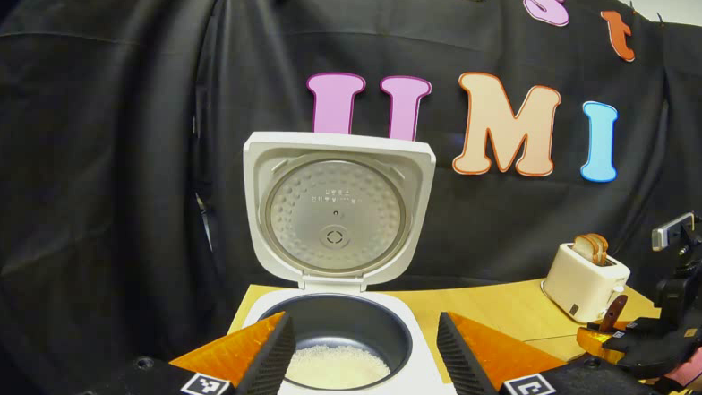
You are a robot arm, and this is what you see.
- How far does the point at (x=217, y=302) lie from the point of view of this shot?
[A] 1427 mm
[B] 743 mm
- B
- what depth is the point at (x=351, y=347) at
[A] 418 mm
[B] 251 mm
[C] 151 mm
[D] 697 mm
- A
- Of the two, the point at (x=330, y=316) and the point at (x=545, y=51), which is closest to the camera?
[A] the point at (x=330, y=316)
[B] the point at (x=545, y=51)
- A
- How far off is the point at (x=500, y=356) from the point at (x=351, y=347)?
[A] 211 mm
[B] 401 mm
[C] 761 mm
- B
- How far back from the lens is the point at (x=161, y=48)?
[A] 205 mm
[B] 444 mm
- B
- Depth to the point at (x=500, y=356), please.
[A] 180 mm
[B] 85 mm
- B
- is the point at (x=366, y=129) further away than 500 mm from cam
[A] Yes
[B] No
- A
